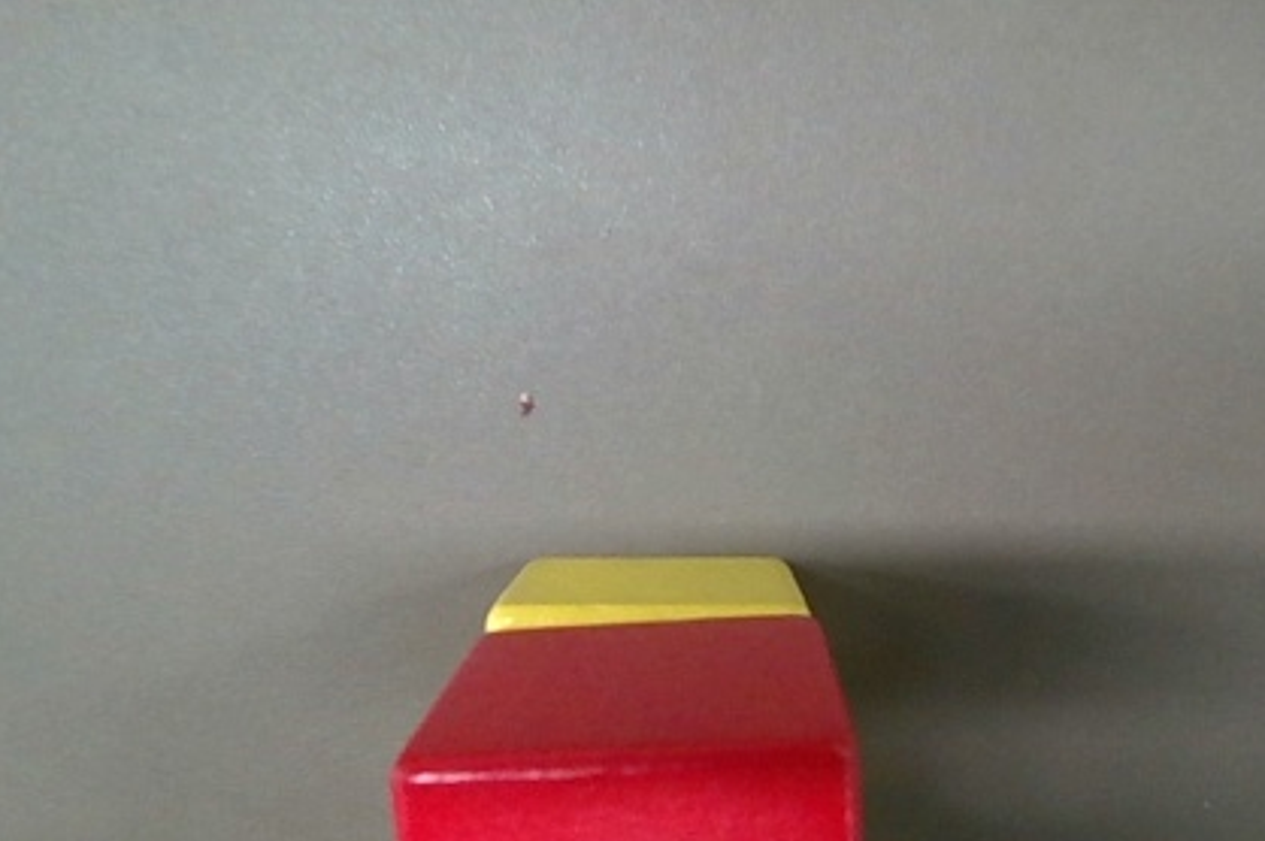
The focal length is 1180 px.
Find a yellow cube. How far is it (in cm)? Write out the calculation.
Location: (561, 588)
Opposite edges: (505, 595), (795, 580)
Size in the image = sqrt((795 - 505)^2 + (595 - 580)^2) = 290 px
Physical size: about 4.9 cm
Distance from the camera = focal length * physical size / size in the image = 1180 * 4.9 / 290 = 19.9 cm
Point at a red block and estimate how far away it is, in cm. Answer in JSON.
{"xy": [630, 800], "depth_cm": 12.4}
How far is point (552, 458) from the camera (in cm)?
21.5
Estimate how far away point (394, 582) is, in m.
0.217
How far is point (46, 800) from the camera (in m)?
0.220
